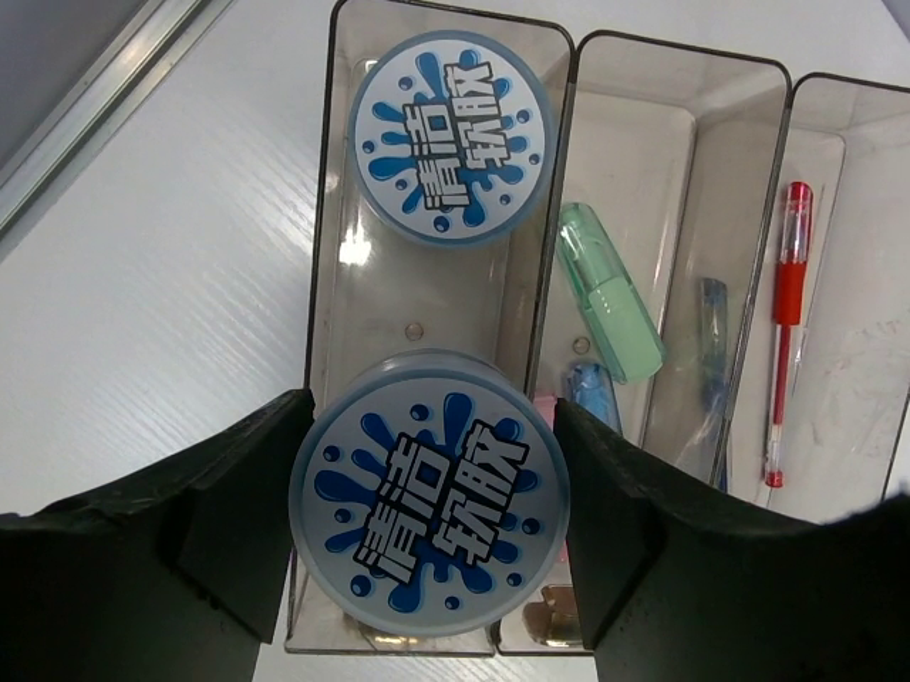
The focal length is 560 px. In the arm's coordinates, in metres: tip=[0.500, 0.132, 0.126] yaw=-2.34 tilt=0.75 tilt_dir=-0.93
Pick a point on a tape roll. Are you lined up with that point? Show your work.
Tape roll: pixel (430, 496)
Spot straight below the gripper: (432, 408)
Gap right in the image ~ -0.004 m
Gap up in the image ~ -0.008 m
Image right, in the arm's axes = (cos(yaw), sin(yaw)) = (cos(-2.34), sin(-2.34)) = (-0.696, -0.718)
Image up, in the arm's axes = (-sin(yaw), cos(yaw)) = (0.718, -0.696)
Move = gap right * image right + gap up * image up = -0.004 * (-0.696, -0.718) + (-0.008) * (0.718, -0.696) = (-0.003, 0.008) m
Goal = tip + move = (0.500, 0.132) + (-0.003, 0.008) = (0.497, 0.140) m
Length of the move = sqrt((-0.003)**2 + 0.008**2) = 0.009 m
Lined up (within 0.02 m)? 0.009 < 0.02, so yes
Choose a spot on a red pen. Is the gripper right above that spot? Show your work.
Red pen: pixel (789, 327)
Spot straight below the gripper: (432, 408)
Gap right in the image ~ 0.185 m
Gap up in the image ~ 0.010 m
Image right, in the arm's axes = (cos(yaw), sin(yaw)) = (cos(-2.34), sin(-2.34)) = (-0.696, -0.718)
Image up, in the arm's axes = (-sin(yaw), cos(yaw)) = (0.718, -0.696)
Move = gap right * image right + gap up * image up = 0.185 * (-0.696, -0.718) + 0.010 * (0.718, -0.696) = (-0.122, -0.140) m
Goal = tip + move = (0.500, 0.132) + (-0.122, -0.140) = (0.378, -0.008) m
Length of the move = sqrt((-0.122)**2 + (-0.140)**2) = 0.186 m
Lined up (within 0.02 m)? 0.186 >= 0.02, so no
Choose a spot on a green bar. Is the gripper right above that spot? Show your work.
Green bar: pixel (607, 293)
Spot straight below the gripper: (432, 408)
Gap right in the image ~ 0.088 m
Gap up in the image ~ 0.027 m
Image right, in the arm's axes = (cos(yaw), sin(yaw)) = (cos(-2.34), sin(-2.34)) = (-0.696, -0.718)
Image up, in the arm's axes = (-sin(yaw), cos(yaw)) = (0.718, -0.696)
Move = gap right * image right + gap up * image up = 0.088 * (-0.696, -0.718) + 0.027 * (0.718, -0.696) = (-0.042, -0.082) m
Goal = tip + move = (0.500, 0.132) + (-0.042, -0.082) = (0.458, 0.050) m
Length of the move = sqrt((-0.042)**2 + (-0.082)**2) = 0.092 m
Lined up (within 0.02 m)? 0.092 >= 0.02, so no
